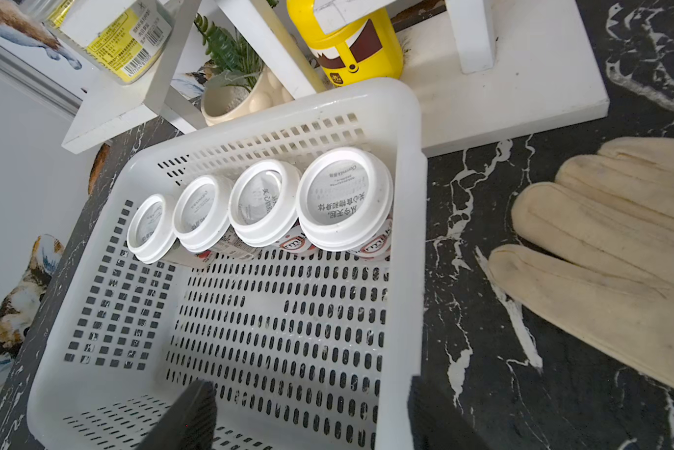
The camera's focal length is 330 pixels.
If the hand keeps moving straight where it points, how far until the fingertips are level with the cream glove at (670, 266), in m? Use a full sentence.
For the fingertips to be even with the cream glove at (670, 266), the arm must advance 0.090m.
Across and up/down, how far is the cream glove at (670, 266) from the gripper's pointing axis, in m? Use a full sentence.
To line the gripper up with the cream glove at (670, 266) in its own frame, it should move 0.199m to the right and 0.021m down.
